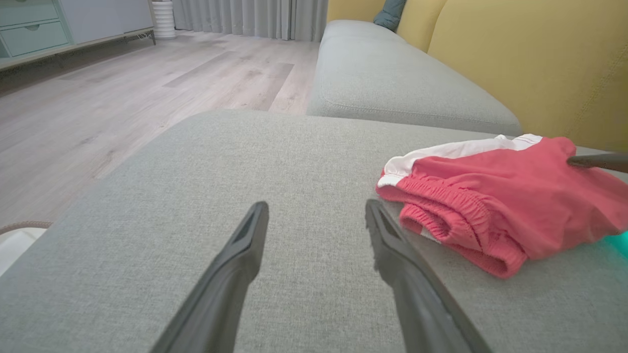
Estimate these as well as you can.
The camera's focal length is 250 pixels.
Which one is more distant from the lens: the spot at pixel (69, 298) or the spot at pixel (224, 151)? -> the spot at pixel (224, 151)
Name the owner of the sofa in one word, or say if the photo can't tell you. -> Unknown
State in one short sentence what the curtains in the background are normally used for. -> They are normally used to cover a window for privacy or to block light.
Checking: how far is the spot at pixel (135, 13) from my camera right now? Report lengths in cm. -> 220.3 cm
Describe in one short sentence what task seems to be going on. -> A gripper seems to be handling a piece of clothing on a sofa, perhaps to pick it up or fold it.
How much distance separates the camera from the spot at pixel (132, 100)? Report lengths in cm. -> 135.7 cm
